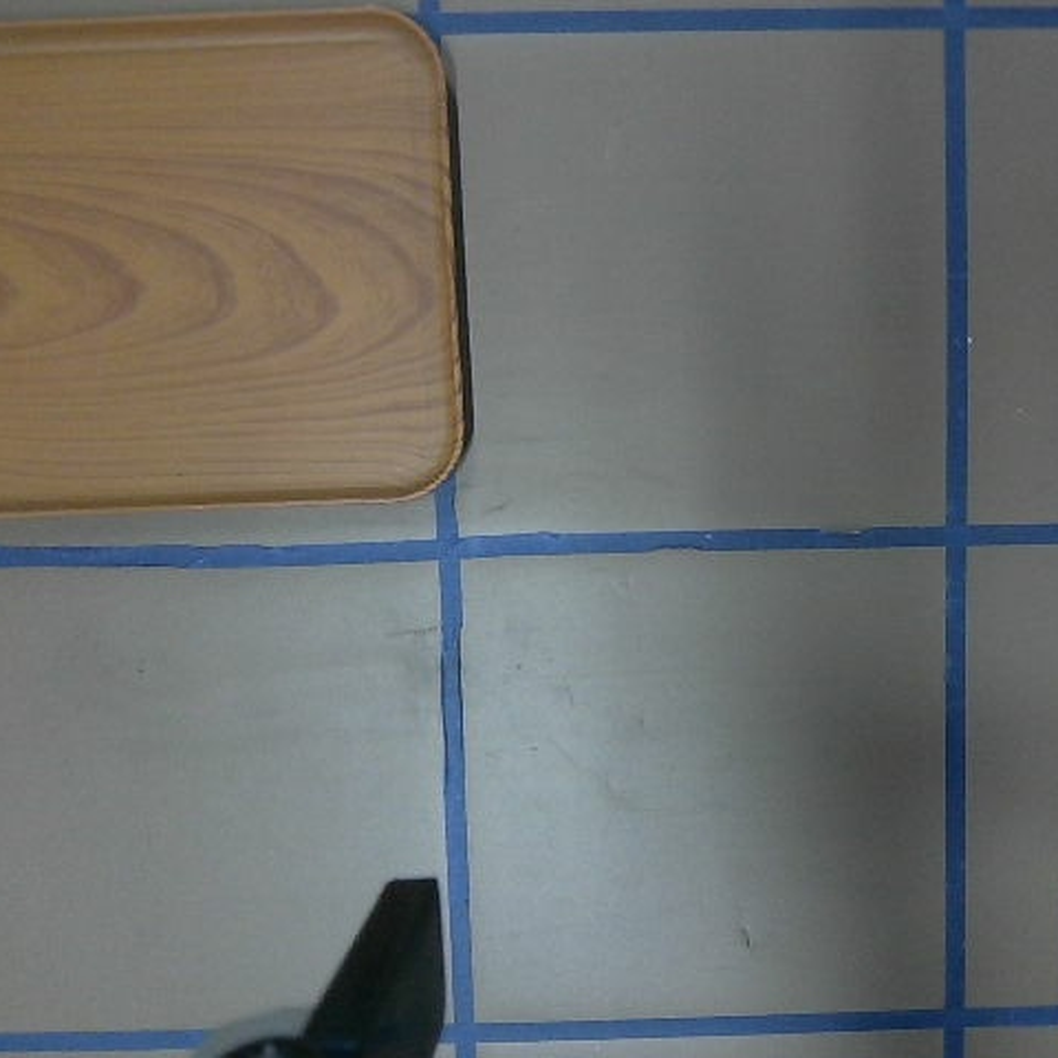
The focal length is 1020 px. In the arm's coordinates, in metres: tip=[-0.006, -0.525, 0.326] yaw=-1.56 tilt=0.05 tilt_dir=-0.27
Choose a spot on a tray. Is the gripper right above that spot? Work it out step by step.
Tray: at (208, 241)
Spot straight below the gripper: (685, 611)
Offset right in the image ≈ -0.218 m
Offset up in the image ≈ 0.174 m
Image right, in the arm's axes = (cos(yaw), sin(yaw)) = (cos(-1.56), sin(-1.56)) = (0.011, -1.000)
Image up, in the arm's axes = (-sin(yaw), cos(yaw)) = (1.000, 0.011)
Move = offset right × image right + offset up × image up = -0.218 × (0.011, -1.000) + 0.174 × (1.000, 0.011) = (0.172, 0.220) m
New position = tip + move = (-0.006, -0.525) + (0.172, 0.220) = (0.166, -0.305) m
Length of the move = √(0.172² + 0.220²) = 0.279 m
Lined up (within 0.02 m)? 0.279 ≥ 0.02, so no
